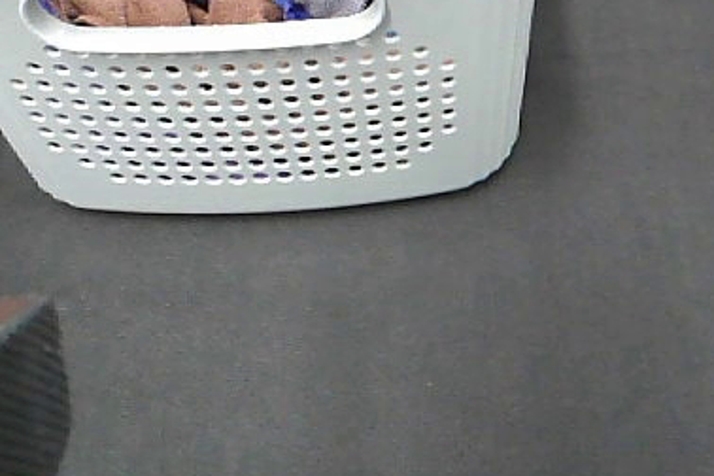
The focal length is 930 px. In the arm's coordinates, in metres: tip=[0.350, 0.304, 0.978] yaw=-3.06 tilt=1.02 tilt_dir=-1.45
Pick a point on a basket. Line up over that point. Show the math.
Basket: pixel (267, 108)
Going straight down, the gripper lands: below the picture
Error right in the picture ≈ -0.071 m
Error up in the picture ≈ 0.173 m
Picture right, in the arm's axes = (cos(yaw), sin(yaw)) = (cos(-3.06), sin(-3.06)) = (-0.997, -0.082)
Picture up, in the arm's axes = (-sin(yaw), cos(yaw)) = (0.082, -0.997)
Move = error right × picture right + error up × picture up = -0.071 × (-0.997, -0.082) + 0.173 × (0.082, -0.997) = (0.085, -0.167) m
Goal = tip + move = (0.350, 0.304) + (0.085, -0.167) = (0.435, 0.137) m
Distance to move = √(0.085² + (-0.167)²) = 0.187 m
Lined up before moving (within 0.02 m)? 0.187 ≥ 0.02, so no
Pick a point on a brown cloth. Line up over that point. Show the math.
Brown cloth: pixel (146, 10)
Going straight down, the gripper lands: below the picture
Error right in the picture ≈ -0.142 m
Error up in the picture ≈ 0.257 m
Picture right, in the arm's axes = (cos(yaw), sin(yaw)) = (cos(-3.06), sin(-3.06)) = (-0.997, -0.082)
Picture up, in the arm's axes = (-sin(yaw), cos(yaw)) = (0.082, -0.997)
Move = error right × picture right + error up × picture up = -0.142 × (-0.997, -0.082) + 0.257 × (0.082, -0.997) = (0.163, -0.245) m
Goal = tip + move = (0.350, 0.304) + (0.163, -0.245) = (0.513, 0.059) m
Distance to move = √(0.163² + (-0.245)²) = 0.294 m
Lined up before moving (within 0.02 m)? 0.294 ≥ 0.02, so no
